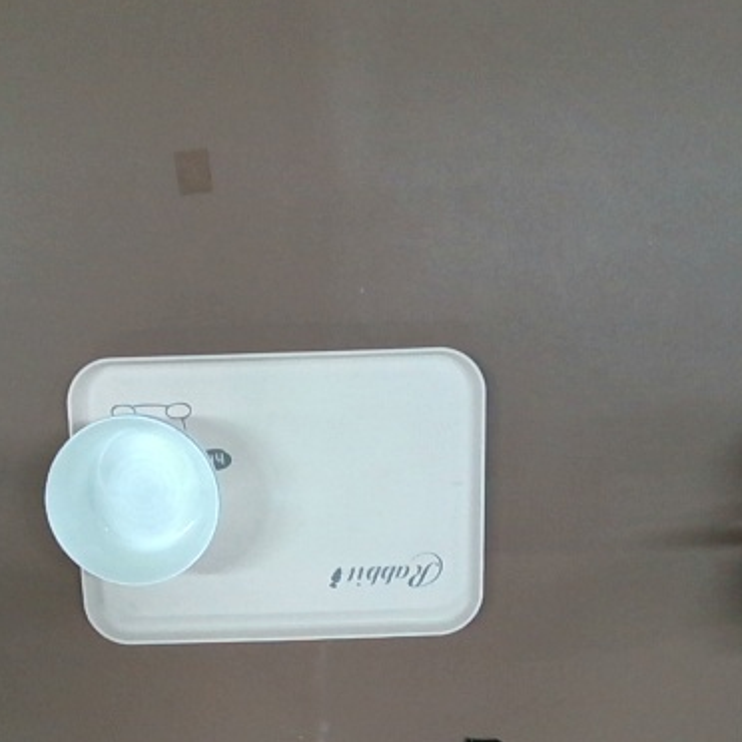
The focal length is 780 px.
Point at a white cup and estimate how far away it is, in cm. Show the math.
Position in the image: (130, 489)
Edge pixels: (46, 500), (218, 500)
Size in the image = 218 - 46 = 172 px
Real size ~ 11.7 cm
Depth = focal length * real size / size in the image = 780 * 11.7 / 172 = 53.1 cm
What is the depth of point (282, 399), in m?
0.573
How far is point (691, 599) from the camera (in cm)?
60.0
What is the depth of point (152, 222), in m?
0.552
